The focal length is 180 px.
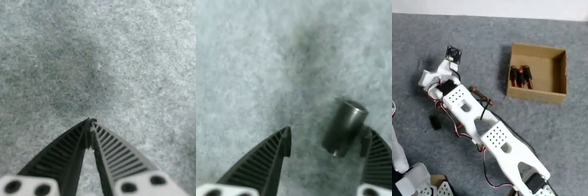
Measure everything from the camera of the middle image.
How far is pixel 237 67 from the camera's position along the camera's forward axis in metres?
0.20

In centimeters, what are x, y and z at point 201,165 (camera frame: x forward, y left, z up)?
(22.8, 11.0, -8.0)

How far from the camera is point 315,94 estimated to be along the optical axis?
0.14m

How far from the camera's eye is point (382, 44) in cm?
10.8

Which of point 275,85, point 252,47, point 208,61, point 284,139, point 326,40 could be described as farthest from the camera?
point 208,61

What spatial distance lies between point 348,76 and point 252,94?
96 mm

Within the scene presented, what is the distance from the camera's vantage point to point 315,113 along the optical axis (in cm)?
13.3

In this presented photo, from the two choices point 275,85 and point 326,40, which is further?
point 275,85

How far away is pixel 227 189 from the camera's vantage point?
7.3cm

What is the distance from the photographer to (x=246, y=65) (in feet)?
0.62

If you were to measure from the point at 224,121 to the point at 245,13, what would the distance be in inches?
4.61

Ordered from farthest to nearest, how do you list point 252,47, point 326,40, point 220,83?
point 220,83 → point 252,47 → point 326,40

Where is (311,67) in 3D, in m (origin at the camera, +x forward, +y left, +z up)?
(0.139, -0.013, 0.023)

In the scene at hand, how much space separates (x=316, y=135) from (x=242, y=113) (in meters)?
0.09

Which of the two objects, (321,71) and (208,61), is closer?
(321,71)

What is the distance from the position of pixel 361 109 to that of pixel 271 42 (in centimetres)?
10.4

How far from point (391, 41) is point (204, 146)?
0.22 m

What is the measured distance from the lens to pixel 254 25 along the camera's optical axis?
18.6cm

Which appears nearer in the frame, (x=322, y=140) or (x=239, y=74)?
(x=322, y=140)

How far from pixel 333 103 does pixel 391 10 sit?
0.07m

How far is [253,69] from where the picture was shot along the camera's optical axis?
0.18m

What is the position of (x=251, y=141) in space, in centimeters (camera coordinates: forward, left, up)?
(17.5, 4.0, -4.1)

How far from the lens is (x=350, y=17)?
123mm
